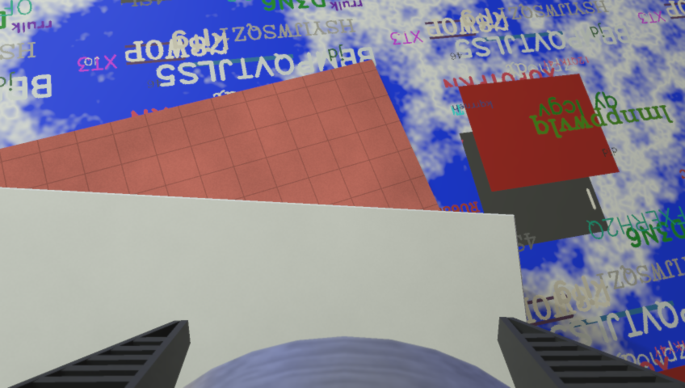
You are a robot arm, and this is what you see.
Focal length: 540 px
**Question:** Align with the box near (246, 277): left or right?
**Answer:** left

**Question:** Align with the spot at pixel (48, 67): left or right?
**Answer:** left

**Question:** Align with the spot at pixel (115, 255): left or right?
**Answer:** left

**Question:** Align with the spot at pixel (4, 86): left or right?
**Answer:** left

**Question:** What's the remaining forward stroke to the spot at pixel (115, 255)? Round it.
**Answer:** 5 cm

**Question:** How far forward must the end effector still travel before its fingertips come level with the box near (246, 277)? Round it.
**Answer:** 5 cm

